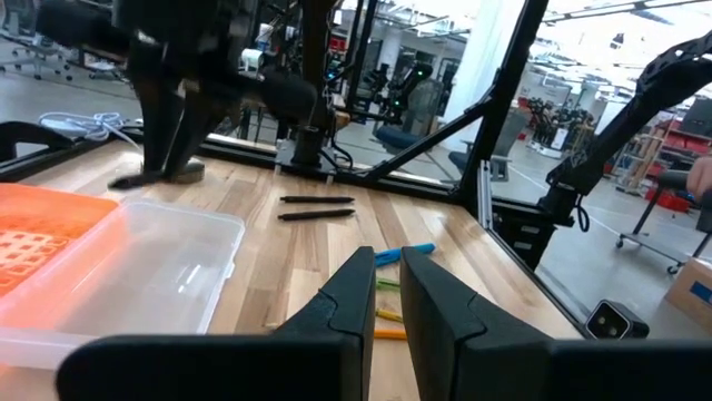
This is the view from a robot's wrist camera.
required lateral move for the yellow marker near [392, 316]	right
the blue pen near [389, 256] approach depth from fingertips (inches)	14
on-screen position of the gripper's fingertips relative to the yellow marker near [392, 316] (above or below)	above
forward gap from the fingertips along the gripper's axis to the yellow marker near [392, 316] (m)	0.23
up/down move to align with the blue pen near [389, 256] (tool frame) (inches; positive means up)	-7
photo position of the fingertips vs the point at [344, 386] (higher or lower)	higher
